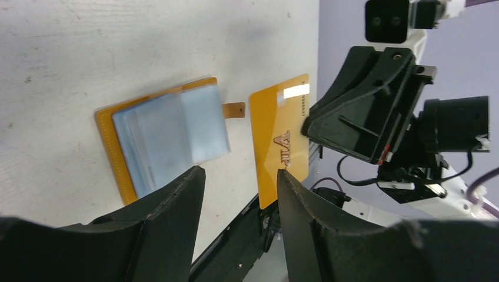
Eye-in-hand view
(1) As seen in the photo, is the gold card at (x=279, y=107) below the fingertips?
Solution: no
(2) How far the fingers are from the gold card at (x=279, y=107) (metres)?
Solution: 0.049
